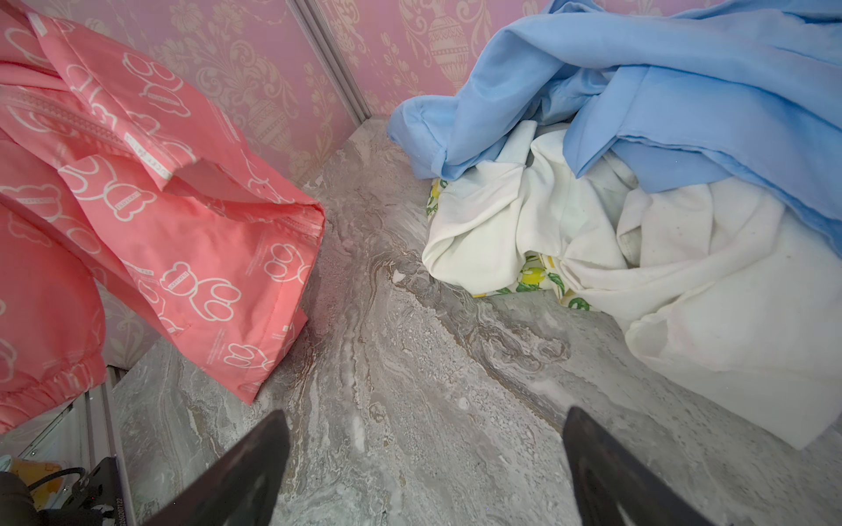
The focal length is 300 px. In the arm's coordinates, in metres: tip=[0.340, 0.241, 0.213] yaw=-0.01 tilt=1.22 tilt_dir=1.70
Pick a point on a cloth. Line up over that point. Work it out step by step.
Cloth: pixel (159, 204)
Where the gripper would land: (509, 489)
Offset right in the picture ≈ -0.244 m
Offset up in the picture ≈ 0.189 m
Picture right, in the arm's axes = (cos(yaw), sin(yaw)) = (cos(-0.01), sin(-0.01)) = (1.000, -0.010)
Picture up, in the arm's axes = (-sin(yaw), cos(yaw)) = (0.010, 1.000)
Move = offset right * picture right + offset up * picture up = -0.244 * (1.000, -0.010) + 0.189 * (0.010, 1.000) = (-0.242, 0.191) m
Target = tip + move = (0.340, 0.241) + (-0.242, 0.191) = (0.098, 0.432) m
Length of the move = sqrt((-0.242)^2 + 0.191^2) = 0.308 m
Lined up before the move (within 0.02 m)? 0.308 >= 0.02, so no
